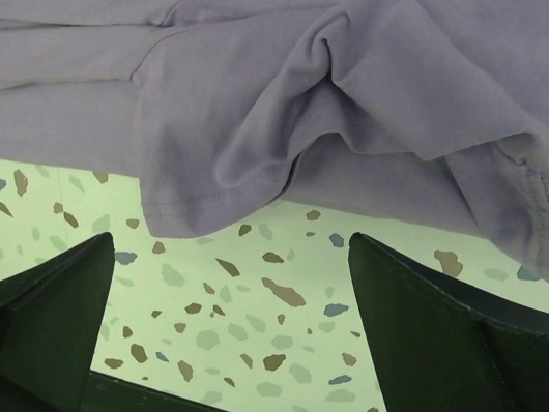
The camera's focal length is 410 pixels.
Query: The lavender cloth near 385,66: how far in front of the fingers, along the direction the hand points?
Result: 2.4 inches
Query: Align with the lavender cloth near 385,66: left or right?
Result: right
